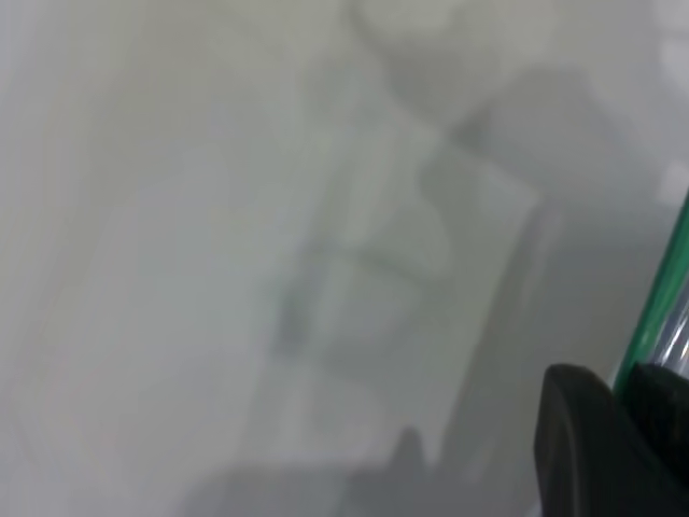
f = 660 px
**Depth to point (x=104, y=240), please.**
Approx. 234 mm.

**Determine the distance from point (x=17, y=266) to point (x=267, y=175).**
Approx. 92 mm.

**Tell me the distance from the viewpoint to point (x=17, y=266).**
Approx. 230 mm.

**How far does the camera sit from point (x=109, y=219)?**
Approx. 237 mm.

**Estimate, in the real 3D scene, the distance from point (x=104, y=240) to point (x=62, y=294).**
Approx. 23 mm.

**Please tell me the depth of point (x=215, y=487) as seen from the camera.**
Approx. 208 mm.

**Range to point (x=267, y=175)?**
Approx. 241 mm.

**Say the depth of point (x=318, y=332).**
Approx. 224 mm.

